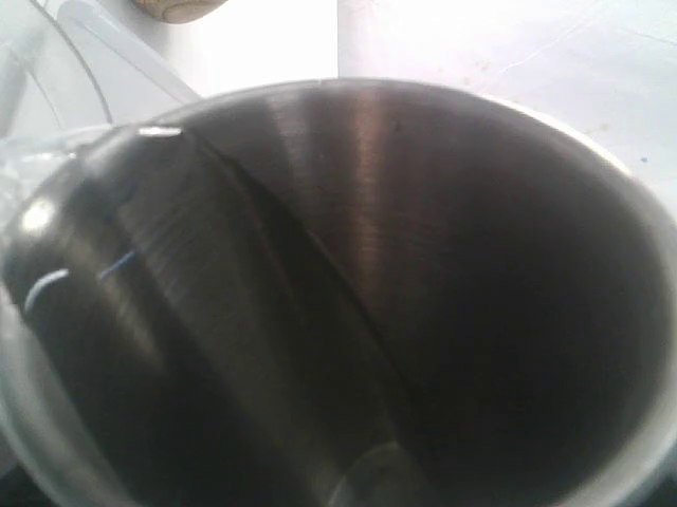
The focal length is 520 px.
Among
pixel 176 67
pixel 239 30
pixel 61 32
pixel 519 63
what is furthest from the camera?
pixel 519 63

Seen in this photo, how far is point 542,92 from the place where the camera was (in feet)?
2.298

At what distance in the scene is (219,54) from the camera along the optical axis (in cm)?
51.6

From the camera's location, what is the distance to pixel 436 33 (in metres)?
0.824

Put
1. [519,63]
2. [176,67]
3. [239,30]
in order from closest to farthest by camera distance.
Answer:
[176,67], [239,30], [519,63]

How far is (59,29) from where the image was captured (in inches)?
13.23

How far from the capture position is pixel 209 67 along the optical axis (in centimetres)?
49.2

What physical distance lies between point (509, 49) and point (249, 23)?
0.383 meters

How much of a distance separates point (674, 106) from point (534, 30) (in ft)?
0.736

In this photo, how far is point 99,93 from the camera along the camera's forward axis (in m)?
0.346

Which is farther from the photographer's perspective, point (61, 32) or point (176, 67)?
point (176, 67)

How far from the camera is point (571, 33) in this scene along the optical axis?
717 mm

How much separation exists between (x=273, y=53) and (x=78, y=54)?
320 mm

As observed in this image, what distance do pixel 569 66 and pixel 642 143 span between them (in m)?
0.153

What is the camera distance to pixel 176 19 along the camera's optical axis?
44.8 cm

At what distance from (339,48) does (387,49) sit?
9.5 centimetres

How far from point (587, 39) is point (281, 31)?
405 millimetres

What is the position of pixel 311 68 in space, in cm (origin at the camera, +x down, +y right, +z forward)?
(-22.9, -3.6, 73.5)

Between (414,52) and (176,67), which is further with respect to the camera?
(414,52)

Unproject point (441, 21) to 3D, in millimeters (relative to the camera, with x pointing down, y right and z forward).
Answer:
(-331, 165, 829)

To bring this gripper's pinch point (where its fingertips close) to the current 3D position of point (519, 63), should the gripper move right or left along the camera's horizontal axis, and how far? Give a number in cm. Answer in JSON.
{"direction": "right", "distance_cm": 25.4}

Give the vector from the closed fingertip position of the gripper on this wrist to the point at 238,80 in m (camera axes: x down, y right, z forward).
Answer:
(-0.187, -0.102, 0.415)

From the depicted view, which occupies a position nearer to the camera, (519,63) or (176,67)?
(176,67)

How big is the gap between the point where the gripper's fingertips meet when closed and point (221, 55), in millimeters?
465

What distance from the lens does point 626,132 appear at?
24.56 inches

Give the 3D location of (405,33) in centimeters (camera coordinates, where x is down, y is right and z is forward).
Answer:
(-32.2, 11.2, 85.3)
